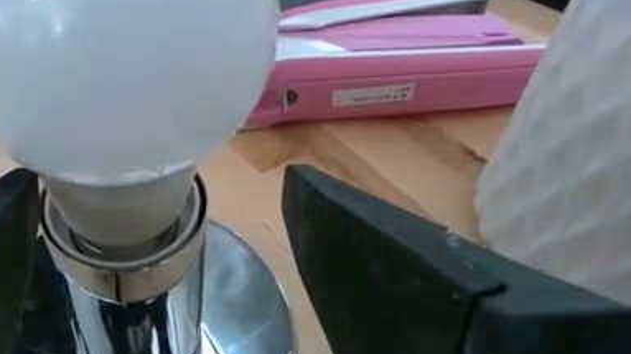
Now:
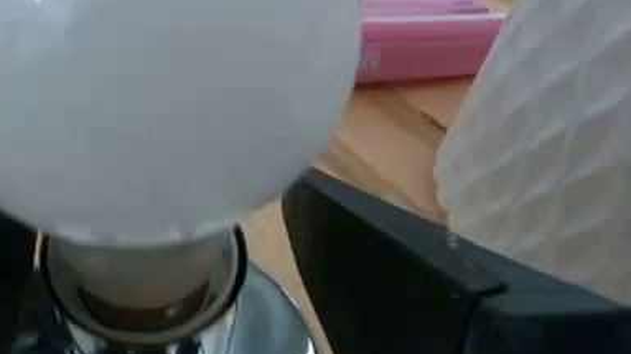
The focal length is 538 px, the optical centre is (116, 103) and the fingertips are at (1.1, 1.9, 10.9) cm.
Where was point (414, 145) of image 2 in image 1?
[452, 176]
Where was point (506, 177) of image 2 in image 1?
[551, 210]
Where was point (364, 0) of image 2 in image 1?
[394, 32]
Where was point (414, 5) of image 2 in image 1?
[445, 37]
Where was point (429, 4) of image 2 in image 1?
[460, 35]
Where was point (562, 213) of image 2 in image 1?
[612, 248]
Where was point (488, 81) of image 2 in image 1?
[527, 115]
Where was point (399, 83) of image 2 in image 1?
[434, 114]
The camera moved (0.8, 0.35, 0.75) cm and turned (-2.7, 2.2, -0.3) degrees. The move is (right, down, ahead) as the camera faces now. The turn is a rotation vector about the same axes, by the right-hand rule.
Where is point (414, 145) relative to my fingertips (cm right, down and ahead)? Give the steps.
In image 1: (452, 176)
Lens distortion: small
With the camera's turn undone = (452, 176) rotated by (2.7, -2.2, 0.3) degrees = (422, 151)
Shift in x = 422 - 414 = 8 px, too small to triangulate
Depth by eye: about 22.4 cm
Right of the camera = (x - centre x) * depth / focal length = (414 - 116) * 22.4 / 538 = 12.4 cm
Down from the camera = (y - centre y) * depth / focal length = (145 - 103) * 22.4 / 538 = 1.7 cm
From the fingertips = (right, down, depth) - fingertips = (12.4, 1.7, 22.4) - (1.1, 1.9, 10.9) = (11.3, -0.2, 11.5) cm
Between the fingers? no
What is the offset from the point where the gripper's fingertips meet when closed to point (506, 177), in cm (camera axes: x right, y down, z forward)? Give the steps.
In image 1: (551, 210)
Lens distortion: small
With the camera's turn undone = (551, 210) rotated by (2.7, -2.2, 0.3) degrees = (514, 183)
Shift in x = 514 - 506 = 8 px, too small to triangulate
Depth by eye: about 15.4 cm
Right of the camera = (x - centre x) * depth / focal length = (506 - 116) * 15.4 / 538 = 11.2 cm
Down from the camera = (y - centre y) * depth / focal length = (177 - 103) * 15.4 / 538 = 2.1 cm
From the fingertips = (right, down, depth) - fingertips = (11.2, 2.1, 15.4) - (1.1, 1.9, 10.9) = (10.1, 0.2, 4.5) cm
Between the fingers? no
